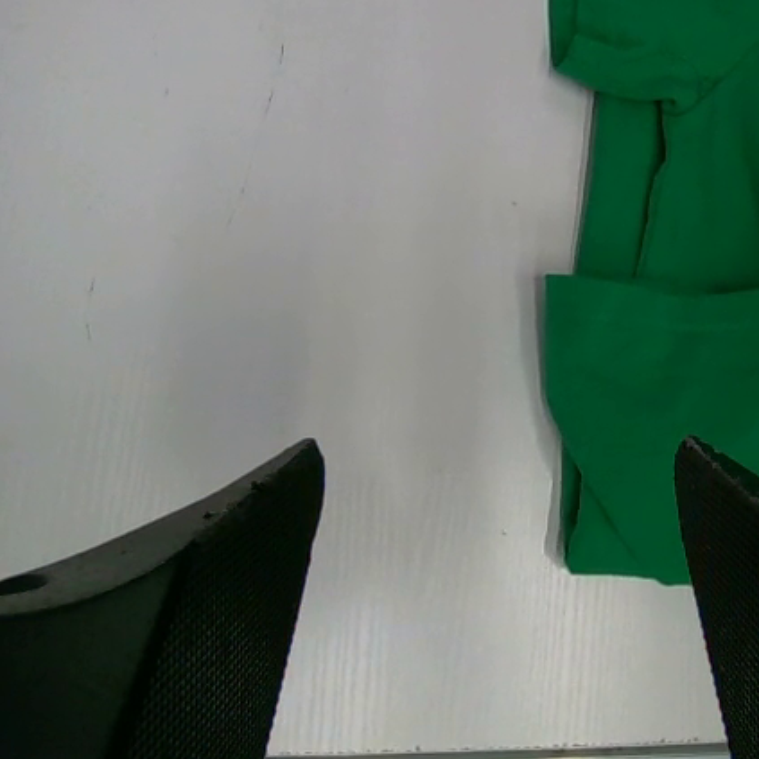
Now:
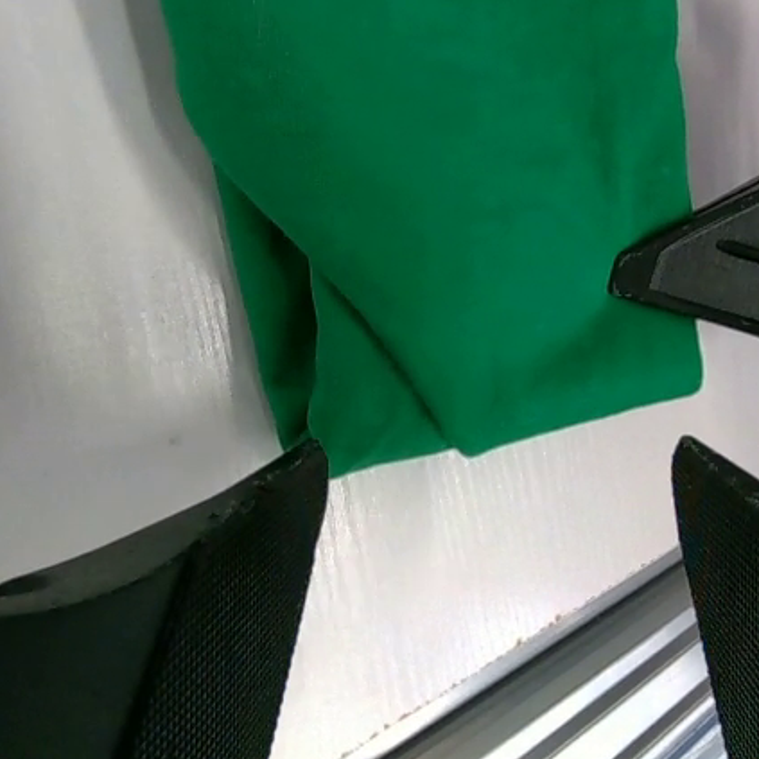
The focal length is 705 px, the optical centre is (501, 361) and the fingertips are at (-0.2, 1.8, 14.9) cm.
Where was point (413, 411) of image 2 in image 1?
[623, 552]
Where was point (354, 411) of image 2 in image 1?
[589, 541]
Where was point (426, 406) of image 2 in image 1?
[627, 556]
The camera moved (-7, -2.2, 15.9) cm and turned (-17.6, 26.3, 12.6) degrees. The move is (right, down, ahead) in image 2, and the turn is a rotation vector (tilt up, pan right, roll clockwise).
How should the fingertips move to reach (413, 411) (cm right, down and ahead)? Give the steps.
Same point in image 1: (623, 552)
Lens distortion: small
Without the rotation = (623, 552) rotated by (17.6, -26.3, -12.6) degrees = (309, 336)
Parallax in x = 309 − 413 = -104 px
Pixels from centre = 309 − 501 = -192 px
Depth = (focal length × move right − pixels from centre × move ahead) / parallax = (705 × (-7) − (-192) × 15.9) / (-104) = (-4935 − (-3052.8)) / (-104) = -1882.2 / (-104) = 18.1 cm
Right of the camera = (x − centre x) × depth / focal length = (413 − 501) × 18.1 / 705 = -2.3 cm
Down from the camera = (y − centre y) × depth / focal length = (411 − 361) × 18.1 / 705 = 1.3 cm
Offset = (right, down, depth) − fingertips = (-2.3, 1.3, 18.1) − (-0.2, 1.8, 14.9) = (-2.1, -0.5, 3.2) cm
Between the fingers? no
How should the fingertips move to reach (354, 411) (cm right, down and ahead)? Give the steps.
Same point in image 1: (589, 541)
Lens distortion: small
Without the rotation = (589, 541) rotated by (17.6, -26.3, -12.6) degrees = (272, 334)
Parallax in x = 272 − 354 = -82 px
Pixels from centre = 272 − 501 = -229 px
Depth = (focal length × move right − pixels from centre × move ahead) / parallax = (705 × (-7) − (-229) × 15.9) / (-82) = (-4935 − (-3641.1)) / (-82) = -1293.9 / (-82) = 15.8 cm
Right of the camera = (x − centre x) × depth / focal length = (354 − 501) × 15.8 / 705 = -3.3 cm
Down from the camera = (y − centre y) × depth / focal length = (411 − 361) × 15.8 / 705 = 1.1 cm
Offset = (right, down, depth) − fingertips = (-3.3, 1.1, 15.8) − (-0.2, 1.8, 14.9) = (-3.1, -0.7, 0.9) cm
Between the fingers? maybe
